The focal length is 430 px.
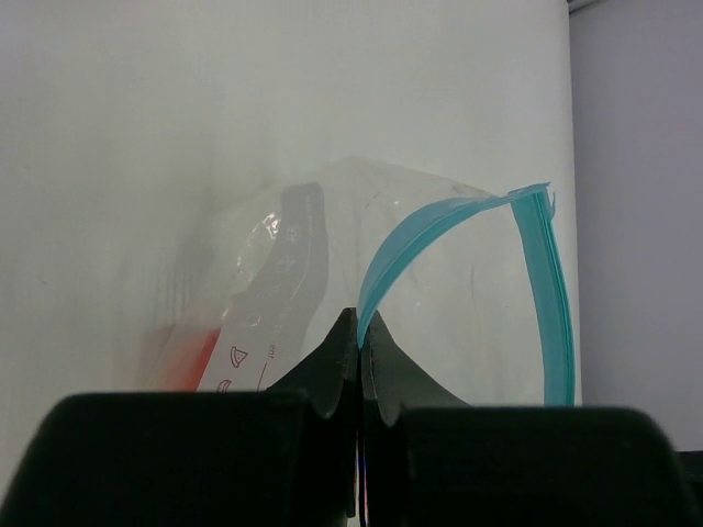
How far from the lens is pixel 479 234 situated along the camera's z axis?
1.518 ft

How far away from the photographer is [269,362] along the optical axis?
0.842ft

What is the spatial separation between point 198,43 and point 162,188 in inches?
3.58

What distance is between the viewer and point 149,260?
222 millimetres

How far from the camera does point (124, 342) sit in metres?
0.211

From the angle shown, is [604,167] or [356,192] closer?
[356,192]

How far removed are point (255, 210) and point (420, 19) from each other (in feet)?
0.907

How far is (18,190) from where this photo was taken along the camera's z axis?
184 mm

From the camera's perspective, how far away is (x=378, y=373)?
8.8 cm

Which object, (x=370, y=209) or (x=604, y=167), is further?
(x=604, y=167)

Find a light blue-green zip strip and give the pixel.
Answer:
(555, 295)

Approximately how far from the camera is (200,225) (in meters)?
0.243

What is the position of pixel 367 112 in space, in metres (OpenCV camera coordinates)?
(0.008, -0.123, 0.347)

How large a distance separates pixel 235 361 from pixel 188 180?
0.105 metres

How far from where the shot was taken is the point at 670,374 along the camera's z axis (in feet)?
2.030

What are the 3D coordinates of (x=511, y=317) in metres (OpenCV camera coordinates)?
(0.182, 0.063, 0.505)

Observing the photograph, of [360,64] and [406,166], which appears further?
[406,166]

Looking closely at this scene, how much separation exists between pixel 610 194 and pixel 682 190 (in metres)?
0.095
